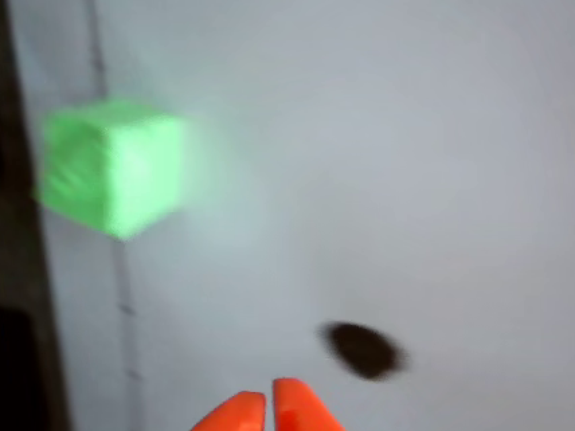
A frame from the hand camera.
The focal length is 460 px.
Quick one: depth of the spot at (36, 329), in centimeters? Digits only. 20.5
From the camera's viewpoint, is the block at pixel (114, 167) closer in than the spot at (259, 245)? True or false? True
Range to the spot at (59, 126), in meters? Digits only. 0.134
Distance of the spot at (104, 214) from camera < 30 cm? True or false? True
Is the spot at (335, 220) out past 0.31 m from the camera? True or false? False
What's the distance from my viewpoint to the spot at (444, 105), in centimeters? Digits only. 11.9
